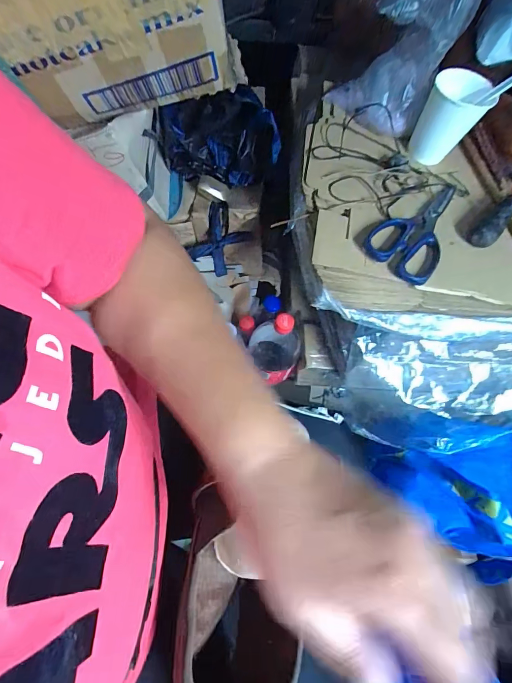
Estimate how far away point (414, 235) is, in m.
0.430
